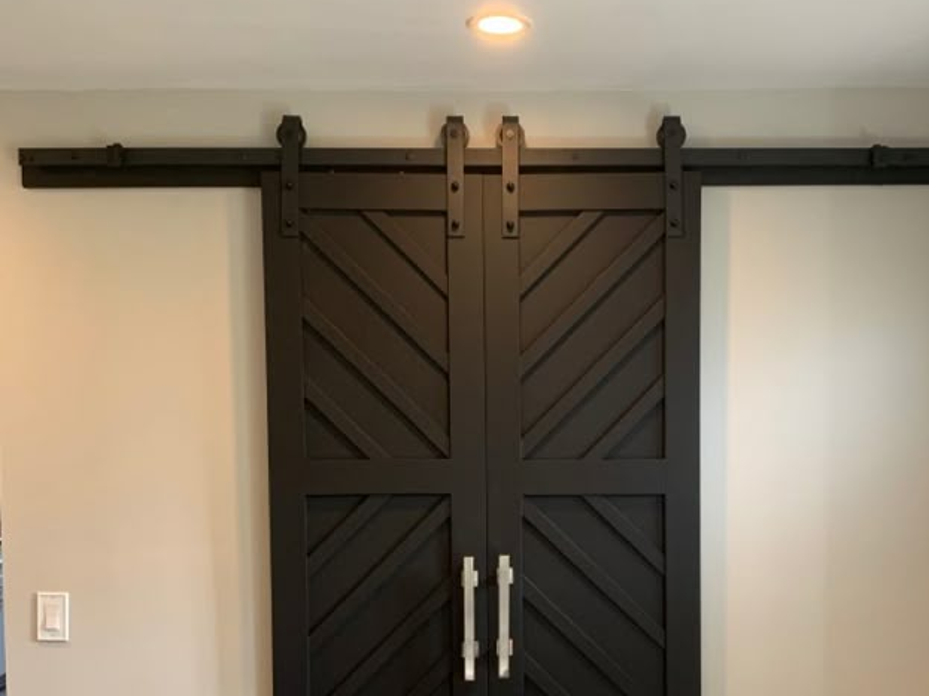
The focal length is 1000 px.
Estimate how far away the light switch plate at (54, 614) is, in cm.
252.7
